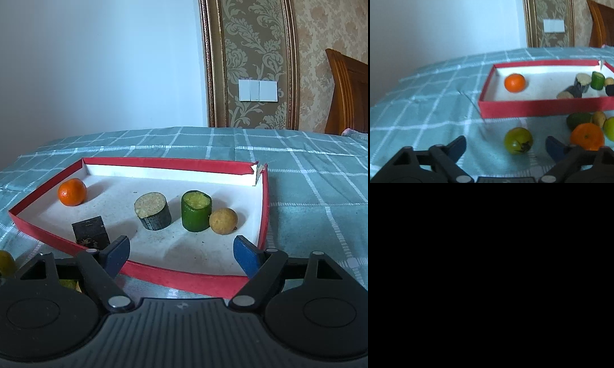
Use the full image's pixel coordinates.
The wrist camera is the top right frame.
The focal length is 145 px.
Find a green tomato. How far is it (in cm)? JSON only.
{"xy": [518, 140], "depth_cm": 15.8}
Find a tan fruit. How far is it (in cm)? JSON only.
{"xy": [599, 118], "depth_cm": 17.8}
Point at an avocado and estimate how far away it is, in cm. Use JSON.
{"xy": [578, 119], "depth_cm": 18.2}
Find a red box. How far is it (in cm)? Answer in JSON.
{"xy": [549, 106], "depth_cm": 21.5}
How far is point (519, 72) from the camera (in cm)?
38.1
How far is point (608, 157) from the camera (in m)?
0.074
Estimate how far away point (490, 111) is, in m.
0.229
